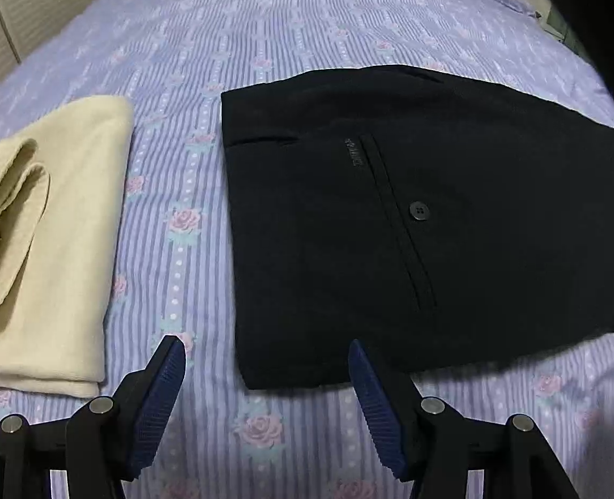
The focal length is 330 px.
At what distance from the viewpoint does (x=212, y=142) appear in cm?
27.1

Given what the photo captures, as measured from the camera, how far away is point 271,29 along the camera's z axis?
1.318ft

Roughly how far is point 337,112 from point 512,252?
0.18 meters

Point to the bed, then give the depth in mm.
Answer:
[271, 28], 406 mm

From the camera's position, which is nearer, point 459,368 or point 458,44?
point 459,368

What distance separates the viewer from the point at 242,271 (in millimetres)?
193

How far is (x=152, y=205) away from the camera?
0.24 metres

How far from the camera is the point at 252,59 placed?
34.6 centimetres

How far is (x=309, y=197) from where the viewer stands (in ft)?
0.75

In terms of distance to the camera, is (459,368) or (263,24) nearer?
(459,368)

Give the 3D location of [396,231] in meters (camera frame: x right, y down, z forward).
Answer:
(0.059, -0.012, 0.212)

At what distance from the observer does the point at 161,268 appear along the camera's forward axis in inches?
8.35

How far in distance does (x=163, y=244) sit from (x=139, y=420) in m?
0.17

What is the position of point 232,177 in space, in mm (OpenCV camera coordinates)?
(-53, -52, 230)

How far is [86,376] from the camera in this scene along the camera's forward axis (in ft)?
0.51

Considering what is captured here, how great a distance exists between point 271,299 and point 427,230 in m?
0.11

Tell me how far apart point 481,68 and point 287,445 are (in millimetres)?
483

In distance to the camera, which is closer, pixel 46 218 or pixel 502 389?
pixel 502 389
